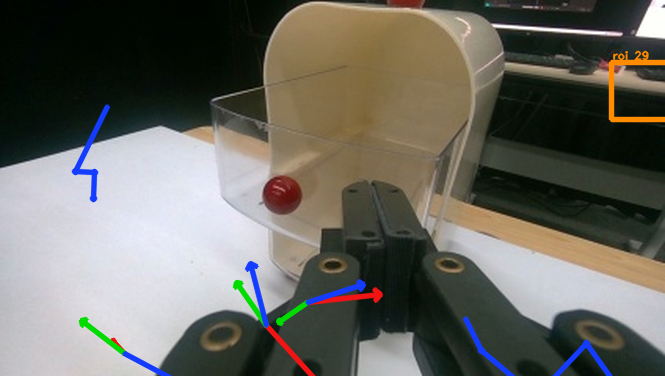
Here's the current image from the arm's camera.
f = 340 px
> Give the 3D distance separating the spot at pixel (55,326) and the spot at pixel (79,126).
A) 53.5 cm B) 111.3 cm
B)
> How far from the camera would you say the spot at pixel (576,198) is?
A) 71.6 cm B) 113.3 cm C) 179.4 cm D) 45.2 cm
C)
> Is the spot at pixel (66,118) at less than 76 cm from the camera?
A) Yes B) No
B)
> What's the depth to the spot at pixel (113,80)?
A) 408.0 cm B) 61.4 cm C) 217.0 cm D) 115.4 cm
D)
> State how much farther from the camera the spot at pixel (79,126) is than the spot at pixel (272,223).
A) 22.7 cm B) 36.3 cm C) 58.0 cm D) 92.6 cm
D)
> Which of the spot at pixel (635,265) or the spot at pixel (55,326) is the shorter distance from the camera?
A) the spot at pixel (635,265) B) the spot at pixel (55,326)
B)
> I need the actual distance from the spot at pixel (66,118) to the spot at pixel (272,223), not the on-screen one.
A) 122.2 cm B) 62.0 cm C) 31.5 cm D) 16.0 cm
A)
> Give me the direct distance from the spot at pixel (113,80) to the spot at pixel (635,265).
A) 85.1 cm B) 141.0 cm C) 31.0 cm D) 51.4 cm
B)
